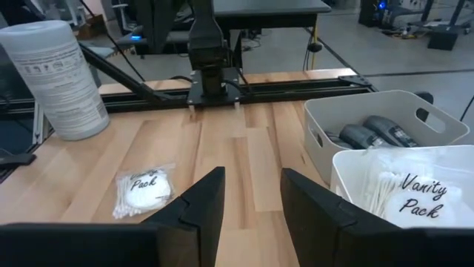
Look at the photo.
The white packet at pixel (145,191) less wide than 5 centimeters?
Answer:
no
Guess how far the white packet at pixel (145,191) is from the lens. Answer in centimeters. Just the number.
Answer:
34.0
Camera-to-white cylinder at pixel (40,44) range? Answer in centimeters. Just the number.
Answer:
39.3
